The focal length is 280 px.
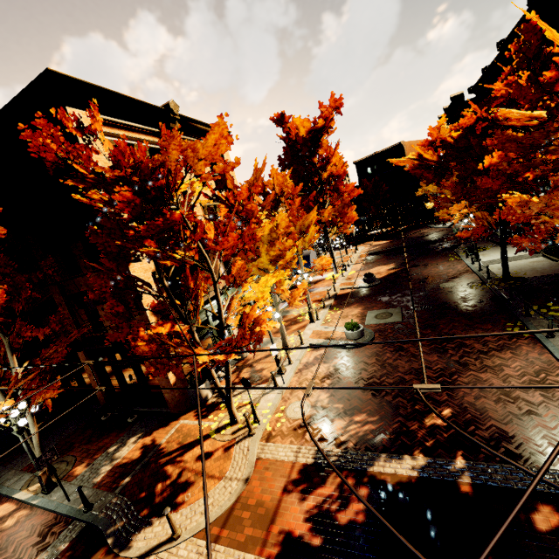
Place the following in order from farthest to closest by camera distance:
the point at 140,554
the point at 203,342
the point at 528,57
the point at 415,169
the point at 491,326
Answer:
the point at 415,169, the point at 203,342, the point at 491,326, the point at 140,554, the point at 528,57

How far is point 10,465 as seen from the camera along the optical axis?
40.5 feet

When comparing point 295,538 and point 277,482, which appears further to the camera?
point 277,482

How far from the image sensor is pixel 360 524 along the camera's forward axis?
21.3 ft

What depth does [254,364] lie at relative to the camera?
1531cm

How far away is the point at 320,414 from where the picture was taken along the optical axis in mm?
10344

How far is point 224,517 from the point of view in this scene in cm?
755

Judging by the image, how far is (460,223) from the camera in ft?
128

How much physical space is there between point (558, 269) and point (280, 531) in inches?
786

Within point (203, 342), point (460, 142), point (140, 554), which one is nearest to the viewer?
point (140, 554)

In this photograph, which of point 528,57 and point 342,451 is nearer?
point 528,57

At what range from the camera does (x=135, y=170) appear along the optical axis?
779 centimetres

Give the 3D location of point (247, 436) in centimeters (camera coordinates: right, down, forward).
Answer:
(-115, 566, 1009)

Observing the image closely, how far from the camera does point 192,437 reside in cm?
1090

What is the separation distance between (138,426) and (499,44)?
31.5 m

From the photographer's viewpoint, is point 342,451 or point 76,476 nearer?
point 342,451

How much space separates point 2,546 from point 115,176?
38.7 feet

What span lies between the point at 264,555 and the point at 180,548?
7.58 ft

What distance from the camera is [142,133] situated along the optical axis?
13477mm

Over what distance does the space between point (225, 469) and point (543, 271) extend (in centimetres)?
2016

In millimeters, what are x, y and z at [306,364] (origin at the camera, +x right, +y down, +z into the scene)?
(1340, 4285, 14062)

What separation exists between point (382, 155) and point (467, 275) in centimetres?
3969

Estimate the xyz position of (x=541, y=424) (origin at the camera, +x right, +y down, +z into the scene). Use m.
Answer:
(7.15, 3.95, 7.64)
